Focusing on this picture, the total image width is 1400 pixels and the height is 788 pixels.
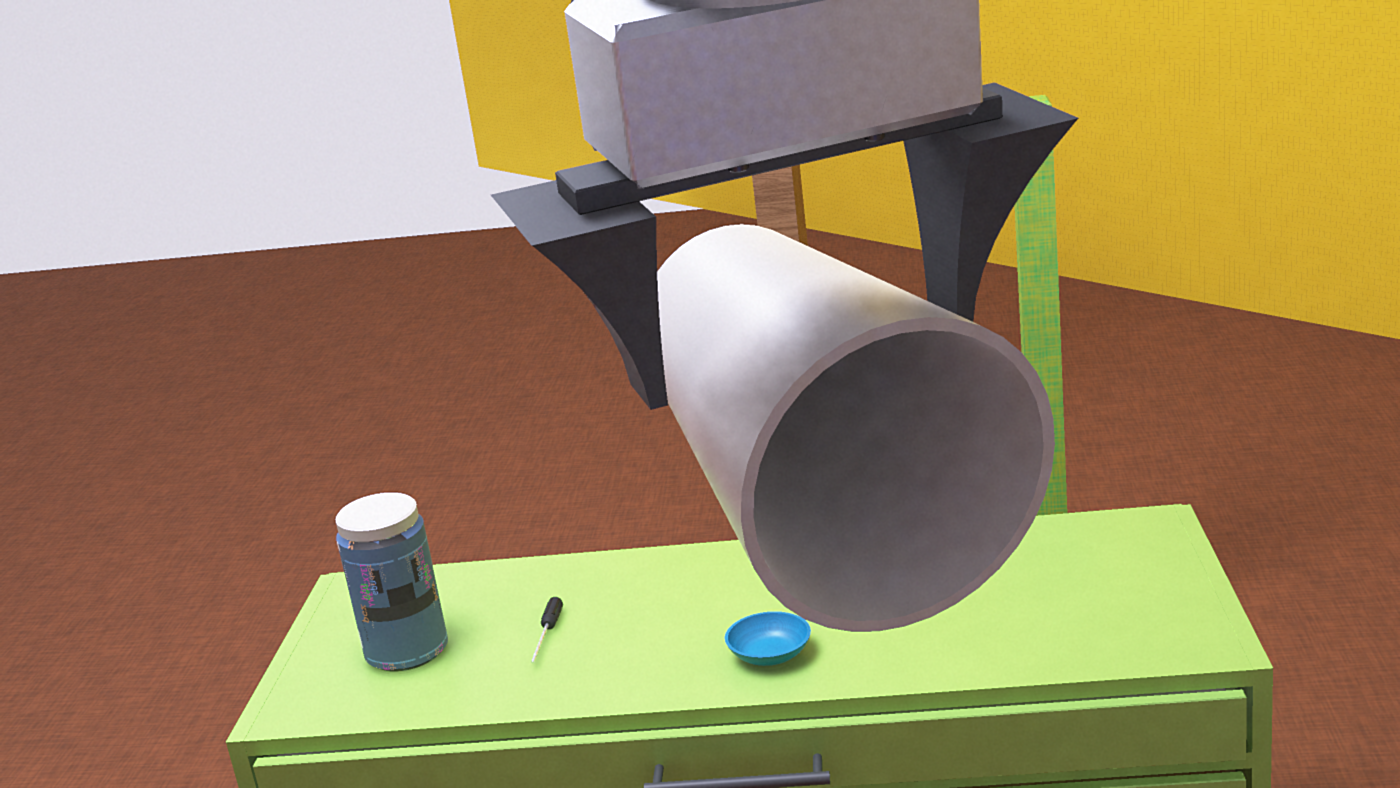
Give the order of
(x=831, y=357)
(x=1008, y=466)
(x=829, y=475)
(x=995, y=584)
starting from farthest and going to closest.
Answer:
(x=995, y=584) > (x=829, y=475) > (x=1008, y=466) > (x=831, y=357)

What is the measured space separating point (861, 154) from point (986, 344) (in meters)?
3.612

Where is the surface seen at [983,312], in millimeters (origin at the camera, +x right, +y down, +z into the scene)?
(611, -176, 3406)

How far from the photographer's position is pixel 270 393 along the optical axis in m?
3.483

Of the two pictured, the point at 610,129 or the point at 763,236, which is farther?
the point at 763,236

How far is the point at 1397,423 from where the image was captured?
8.766 ft

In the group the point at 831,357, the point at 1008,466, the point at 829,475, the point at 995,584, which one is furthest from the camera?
the point at 995,584

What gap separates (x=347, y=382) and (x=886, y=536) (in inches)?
125.94

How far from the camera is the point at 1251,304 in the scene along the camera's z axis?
3217 mm

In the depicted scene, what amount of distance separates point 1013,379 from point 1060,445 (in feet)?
5.552

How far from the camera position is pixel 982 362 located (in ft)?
1.231

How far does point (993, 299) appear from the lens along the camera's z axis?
3474 mm

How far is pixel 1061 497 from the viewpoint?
6.690 ft

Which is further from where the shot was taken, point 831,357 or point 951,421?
point 951,421

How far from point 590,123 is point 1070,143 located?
3.197 meters

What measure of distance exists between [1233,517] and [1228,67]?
3.480ft

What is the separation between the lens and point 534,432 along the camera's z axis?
309.5 cm

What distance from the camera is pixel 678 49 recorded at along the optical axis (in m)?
0.337

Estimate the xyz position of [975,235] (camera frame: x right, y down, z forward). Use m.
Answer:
(0.068, -0.039, 0.390)

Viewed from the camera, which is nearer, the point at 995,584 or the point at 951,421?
the point at 951,421

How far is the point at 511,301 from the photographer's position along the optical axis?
3.879 meters

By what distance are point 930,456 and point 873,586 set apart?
0.042 metres

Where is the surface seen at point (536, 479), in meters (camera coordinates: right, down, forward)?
(-0.299, 0.156, 2.889)
